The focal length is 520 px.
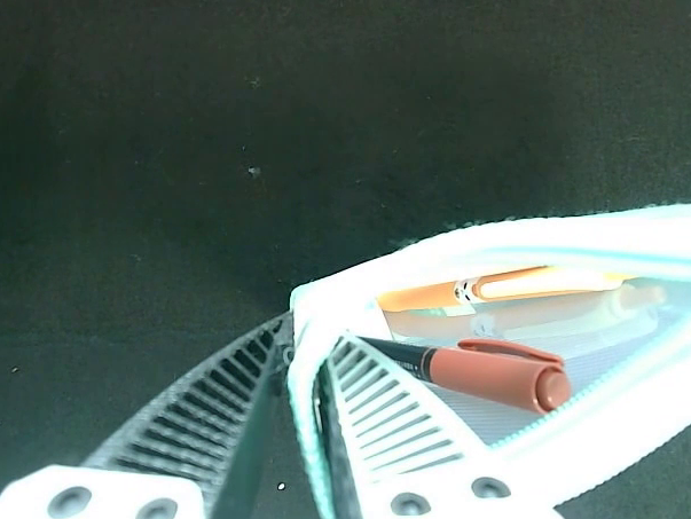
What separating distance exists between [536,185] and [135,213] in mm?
222

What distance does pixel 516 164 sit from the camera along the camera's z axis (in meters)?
0.293

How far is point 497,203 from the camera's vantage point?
29.1 centimetres

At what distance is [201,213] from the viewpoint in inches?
11.00

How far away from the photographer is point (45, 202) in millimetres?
275

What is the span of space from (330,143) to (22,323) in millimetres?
187

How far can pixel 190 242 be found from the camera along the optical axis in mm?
278

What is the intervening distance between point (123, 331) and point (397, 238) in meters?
0.153

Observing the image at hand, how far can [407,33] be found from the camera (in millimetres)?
295

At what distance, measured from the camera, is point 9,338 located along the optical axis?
0.881ft

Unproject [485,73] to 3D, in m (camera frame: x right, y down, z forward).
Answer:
(0.080, -0.106, 0.296)

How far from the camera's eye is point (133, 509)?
7.1cm

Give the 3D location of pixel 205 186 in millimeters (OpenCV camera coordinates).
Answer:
(-76, -40, 281)

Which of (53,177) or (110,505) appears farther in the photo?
(53,177)

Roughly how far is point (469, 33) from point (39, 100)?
0.240m

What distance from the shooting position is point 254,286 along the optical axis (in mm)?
277

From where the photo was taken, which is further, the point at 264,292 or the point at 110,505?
the point at 264,292

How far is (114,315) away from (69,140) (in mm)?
97

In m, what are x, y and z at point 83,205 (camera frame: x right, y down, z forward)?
(-0.139, -0.029, 0.276)

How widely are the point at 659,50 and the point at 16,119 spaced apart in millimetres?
364
